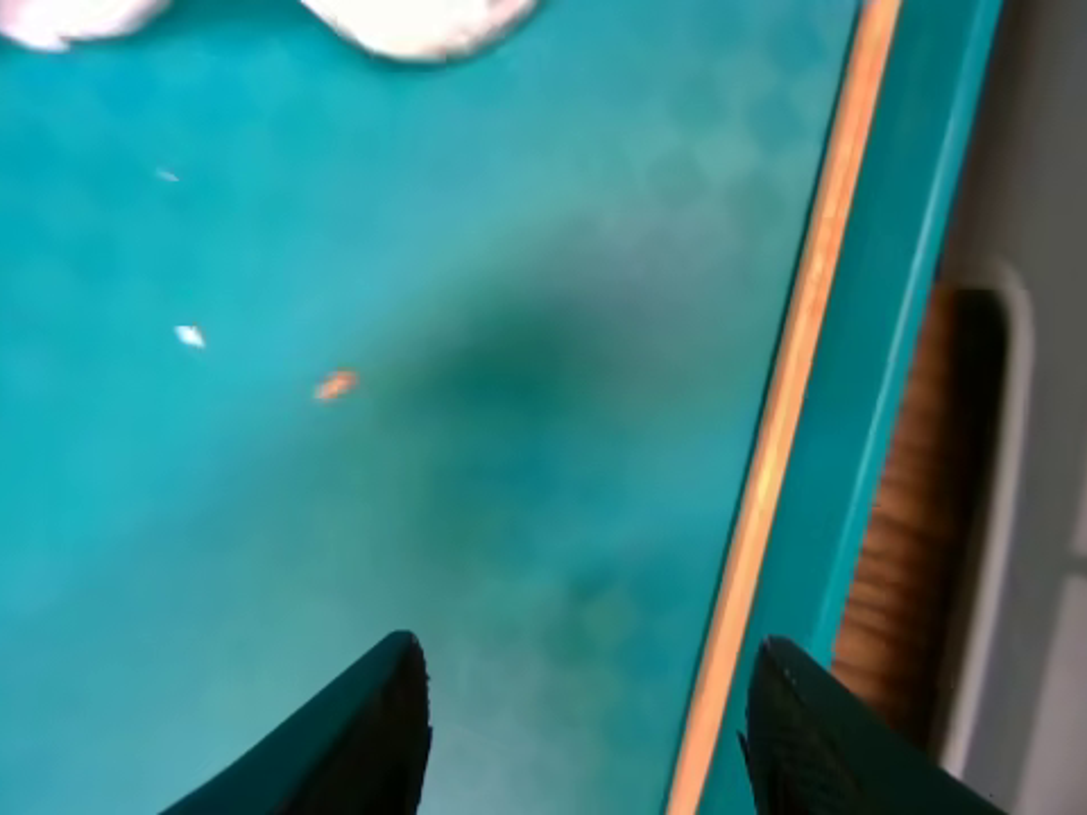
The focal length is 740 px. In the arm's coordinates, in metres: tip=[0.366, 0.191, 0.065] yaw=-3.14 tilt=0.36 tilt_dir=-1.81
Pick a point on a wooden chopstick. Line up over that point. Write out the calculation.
Wooden chopstick: pixel (784, 431)
Where the gripper would land: (557, 536)
Offset right in the image ≈ 0.050 m
Offset up in the image ≈ 0.024 m
Image right, in the arm's axes = (cos(yaw), sin(yaw)) = (cos(-3.14), sin(-3.14)) = (-1.000, -0.002)
Image up, in the arm's axes = (-sin(yaw), cos(yaw)) = (0.002, -1.000)
Move = offset right × image right + offset up × image up = 0.050 × (-1.000, -0.002) + 0.024 × (0.002, -1.000) = (-0.050, -0.024) m
Target = tip + move = (0.366, 0.191) + (-0.050, -0.024) = (0.316, 0.167) m
Length of the move = √((-0.050)² + (-0.024)²) = 0.055 m
Lined up already (within 0.02 m)? 0.055 ≥ 0.02, so no
